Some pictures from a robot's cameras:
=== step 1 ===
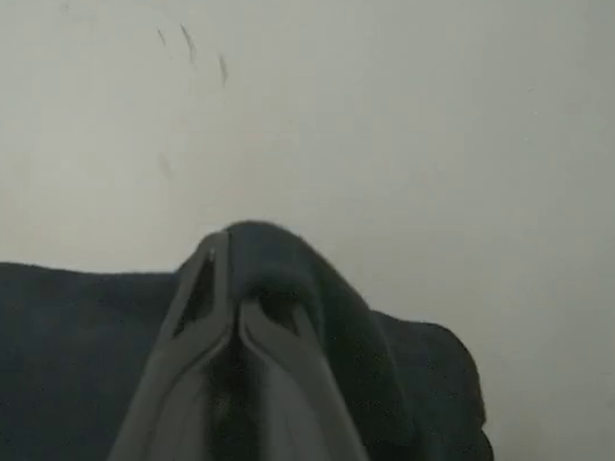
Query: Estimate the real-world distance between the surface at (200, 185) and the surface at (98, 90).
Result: Approx. 7.1 centimetres
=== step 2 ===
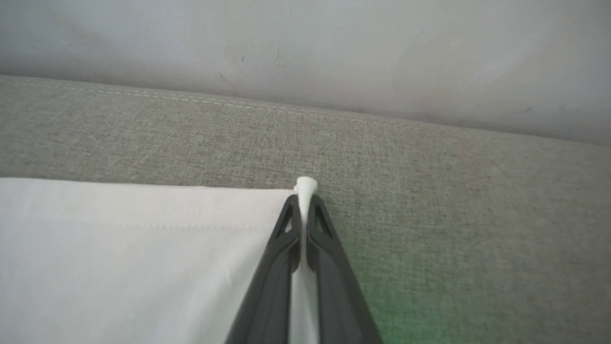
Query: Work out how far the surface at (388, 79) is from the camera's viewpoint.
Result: Approx. 18.8 centimetres
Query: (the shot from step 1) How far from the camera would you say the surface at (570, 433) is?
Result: Approx. 35.9 centimetres
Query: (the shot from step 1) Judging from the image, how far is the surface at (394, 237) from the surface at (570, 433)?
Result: Approx. 16.9 centimetres
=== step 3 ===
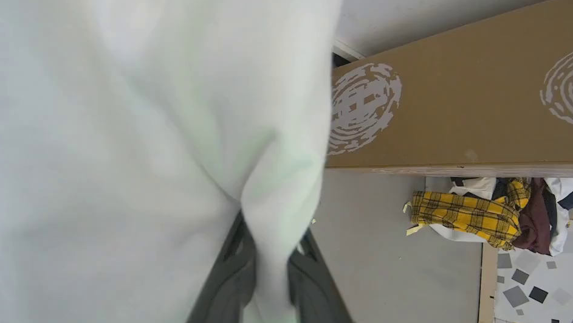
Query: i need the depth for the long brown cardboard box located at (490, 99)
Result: Approx. 51.0 centimetres
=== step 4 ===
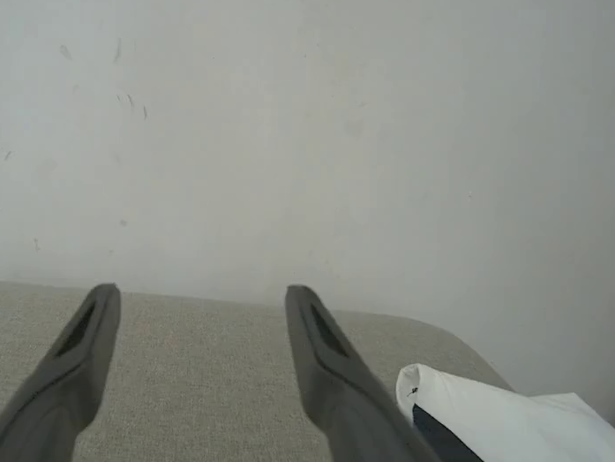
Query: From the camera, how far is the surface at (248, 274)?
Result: Approx. 62.7 centimetres
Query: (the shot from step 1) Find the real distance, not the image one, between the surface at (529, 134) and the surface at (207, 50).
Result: Approx. 14.6 centimetres
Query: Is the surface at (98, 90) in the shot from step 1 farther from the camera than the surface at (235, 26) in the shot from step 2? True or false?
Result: True
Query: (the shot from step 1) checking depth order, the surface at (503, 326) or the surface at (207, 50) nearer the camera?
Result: The surface at (207, 50)
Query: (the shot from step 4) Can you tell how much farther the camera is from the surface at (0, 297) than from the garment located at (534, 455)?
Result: Approx. 5.9 centimetres
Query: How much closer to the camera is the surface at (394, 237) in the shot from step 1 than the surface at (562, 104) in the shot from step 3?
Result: 14.6 centimetres
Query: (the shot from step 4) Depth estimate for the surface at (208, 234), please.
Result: Approx. 59.1 centimetres
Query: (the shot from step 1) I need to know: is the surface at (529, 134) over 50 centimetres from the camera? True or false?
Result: False
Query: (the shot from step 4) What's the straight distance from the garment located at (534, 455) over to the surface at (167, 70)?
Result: Approx. 49.4 centimetres
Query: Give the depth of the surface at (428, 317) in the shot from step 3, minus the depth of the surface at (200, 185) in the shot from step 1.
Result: 83.1 centimetres
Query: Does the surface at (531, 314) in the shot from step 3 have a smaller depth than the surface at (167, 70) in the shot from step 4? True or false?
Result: False
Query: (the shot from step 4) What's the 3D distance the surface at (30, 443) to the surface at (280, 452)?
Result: Approx. 27.3 centimetres
